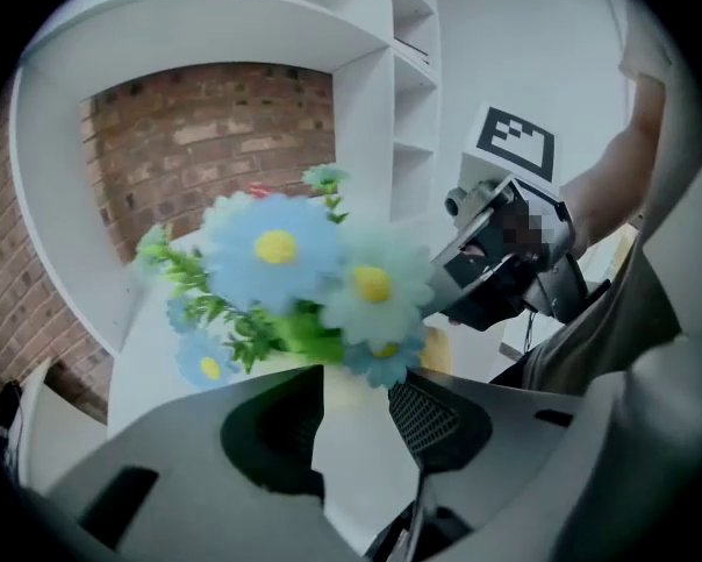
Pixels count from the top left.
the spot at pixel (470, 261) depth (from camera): 94 millimetres.
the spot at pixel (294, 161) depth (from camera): 523 millimetres.
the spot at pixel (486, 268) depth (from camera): 92 millimetres.
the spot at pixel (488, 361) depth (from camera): 177 millimetres.
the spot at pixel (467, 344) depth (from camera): 196 millimetres.
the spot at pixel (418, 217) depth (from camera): 634 millimetres.
